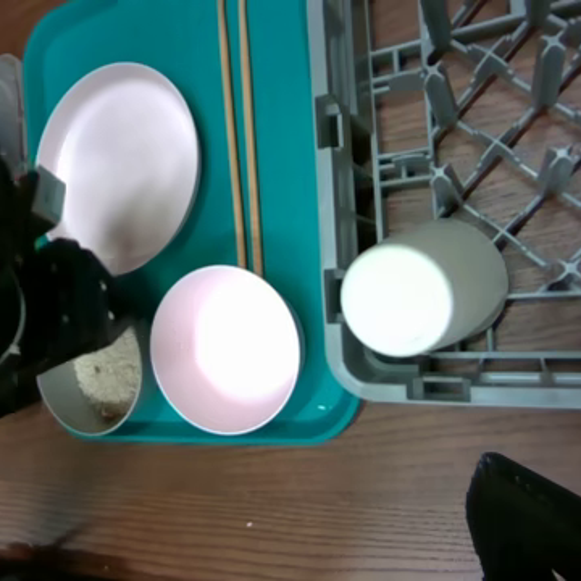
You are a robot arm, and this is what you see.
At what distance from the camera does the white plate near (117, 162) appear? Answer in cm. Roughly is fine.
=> 47
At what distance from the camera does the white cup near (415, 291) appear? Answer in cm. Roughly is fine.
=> 25
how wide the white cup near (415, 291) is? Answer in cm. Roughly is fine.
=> 6
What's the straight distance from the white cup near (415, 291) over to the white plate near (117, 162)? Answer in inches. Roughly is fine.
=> 12
